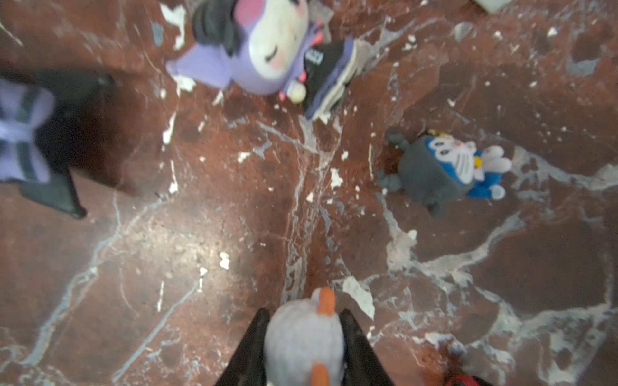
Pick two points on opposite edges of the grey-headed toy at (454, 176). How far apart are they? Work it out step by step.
True size ≈ 4.4 cm
Edges: (398, 164), (503, 188)
Size in the image = √((503 − 398)² + (188 − 164)²) = 108 px
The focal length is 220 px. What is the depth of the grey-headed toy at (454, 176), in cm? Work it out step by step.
Depth = focal length × true size ÷ size in the image = 220 × 4.4 ÷ 108 = 9.0 cm
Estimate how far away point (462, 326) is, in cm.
12.6
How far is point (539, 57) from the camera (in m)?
0.111
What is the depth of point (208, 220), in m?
0.107
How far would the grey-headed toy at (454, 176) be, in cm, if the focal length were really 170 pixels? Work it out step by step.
Depth = focal length × true size ÷ size in the image = 170 × 4.4 ÷ 108 = 6.9 cm
